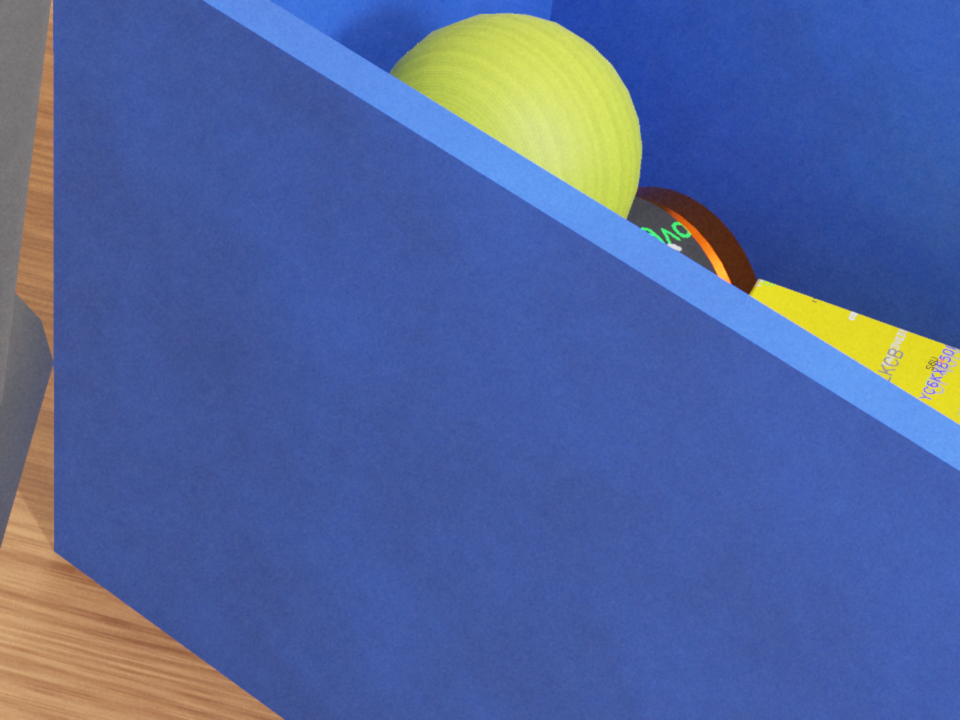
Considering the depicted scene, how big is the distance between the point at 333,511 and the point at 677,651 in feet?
0.35

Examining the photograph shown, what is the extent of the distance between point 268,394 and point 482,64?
98 millimetres

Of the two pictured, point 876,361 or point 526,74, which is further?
point 876,361

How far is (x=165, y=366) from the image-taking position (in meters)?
0.86

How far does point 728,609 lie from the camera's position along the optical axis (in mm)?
764

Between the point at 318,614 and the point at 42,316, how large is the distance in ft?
0.59

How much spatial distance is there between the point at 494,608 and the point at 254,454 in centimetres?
7.7

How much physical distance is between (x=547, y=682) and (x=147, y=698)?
13.8cm

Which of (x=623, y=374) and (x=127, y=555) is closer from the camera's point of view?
(x=623, y=374)

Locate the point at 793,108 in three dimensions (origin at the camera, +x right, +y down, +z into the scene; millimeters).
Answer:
(86, -69, 948)

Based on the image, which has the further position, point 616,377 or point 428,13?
point 428,13

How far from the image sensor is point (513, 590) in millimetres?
814

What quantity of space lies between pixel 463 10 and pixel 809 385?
10.79 inches

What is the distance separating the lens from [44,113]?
1079 mm

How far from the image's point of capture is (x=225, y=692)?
3.015 feet

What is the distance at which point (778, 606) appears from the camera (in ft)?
2.46

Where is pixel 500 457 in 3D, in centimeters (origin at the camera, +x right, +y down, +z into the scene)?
(0.5, 2.2, 79.1)

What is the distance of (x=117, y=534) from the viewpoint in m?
0.92

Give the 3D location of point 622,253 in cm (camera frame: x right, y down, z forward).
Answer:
(3.0, -2.2, 72.8)

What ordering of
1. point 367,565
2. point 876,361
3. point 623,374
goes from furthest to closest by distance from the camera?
point 876,361 → point 367,565 → point 623,374

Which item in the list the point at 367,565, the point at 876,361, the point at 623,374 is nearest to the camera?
the point at 623,374

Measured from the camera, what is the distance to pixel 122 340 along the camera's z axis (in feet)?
2.86

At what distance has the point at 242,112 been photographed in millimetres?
788
